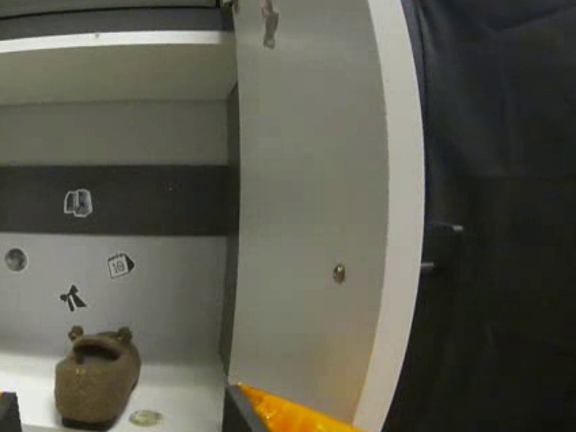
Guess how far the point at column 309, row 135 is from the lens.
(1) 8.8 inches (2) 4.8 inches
1
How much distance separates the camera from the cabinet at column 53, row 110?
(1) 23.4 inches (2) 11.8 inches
1
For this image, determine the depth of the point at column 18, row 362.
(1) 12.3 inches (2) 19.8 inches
2
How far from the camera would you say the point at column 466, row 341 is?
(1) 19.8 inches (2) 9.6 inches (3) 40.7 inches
3
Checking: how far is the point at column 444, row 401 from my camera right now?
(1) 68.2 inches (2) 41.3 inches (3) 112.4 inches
2
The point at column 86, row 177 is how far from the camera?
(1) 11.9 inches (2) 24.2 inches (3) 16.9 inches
2
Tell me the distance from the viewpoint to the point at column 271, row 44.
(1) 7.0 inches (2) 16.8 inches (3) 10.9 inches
3
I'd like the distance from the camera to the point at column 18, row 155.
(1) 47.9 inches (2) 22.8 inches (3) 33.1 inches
2
